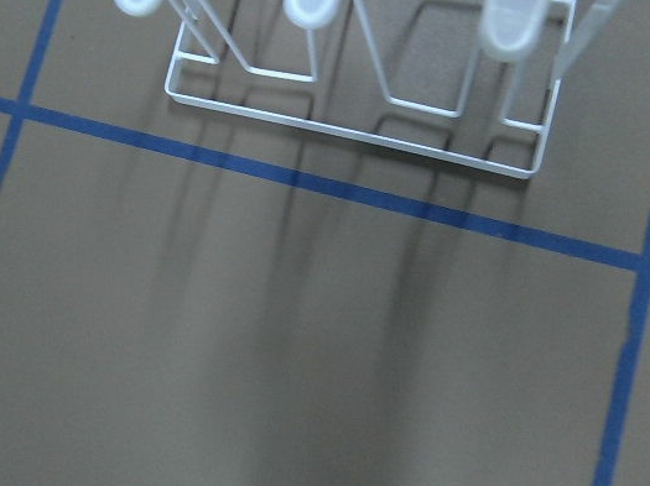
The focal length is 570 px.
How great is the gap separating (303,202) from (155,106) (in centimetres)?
12.1

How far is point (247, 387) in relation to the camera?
0.340 meters

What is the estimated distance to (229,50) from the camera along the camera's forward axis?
0.364 meters

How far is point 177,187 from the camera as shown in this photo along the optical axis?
361 mm

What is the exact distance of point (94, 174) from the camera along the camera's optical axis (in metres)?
0.372

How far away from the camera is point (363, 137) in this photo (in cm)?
34.1

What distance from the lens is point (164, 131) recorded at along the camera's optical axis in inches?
14.45

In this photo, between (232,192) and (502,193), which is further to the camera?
(232,192)

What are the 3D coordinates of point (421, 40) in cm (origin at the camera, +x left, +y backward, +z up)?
(-5.8, -34.1, 12.2)

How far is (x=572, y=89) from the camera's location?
0.326m

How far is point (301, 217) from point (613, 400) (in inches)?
7.68

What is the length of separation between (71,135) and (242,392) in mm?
206

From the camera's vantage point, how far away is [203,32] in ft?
1.212

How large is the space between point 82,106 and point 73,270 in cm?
11.1

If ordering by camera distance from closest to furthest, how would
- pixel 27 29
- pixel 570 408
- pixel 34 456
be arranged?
pixel 570 408 → pixel 34 456 → pixel 27 29

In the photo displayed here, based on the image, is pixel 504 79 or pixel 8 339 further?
pixel 8 339

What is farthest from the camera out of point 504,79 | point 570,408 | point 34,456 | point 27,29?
point 27,29

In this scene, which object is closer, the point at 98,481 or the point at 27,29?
the point at 98,481

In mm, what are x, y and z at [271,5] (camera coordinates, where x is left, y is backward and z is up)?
(34, -363, 153)

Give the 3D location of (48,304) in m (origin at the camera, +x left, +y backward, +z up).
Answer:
(0.179, -0.367, -0.040)

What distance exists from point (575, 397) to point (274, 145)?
22.1cm

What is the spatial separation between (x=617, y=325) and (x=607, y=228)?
0.172ft

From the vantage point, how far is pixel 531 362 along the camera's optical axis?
1.034ft
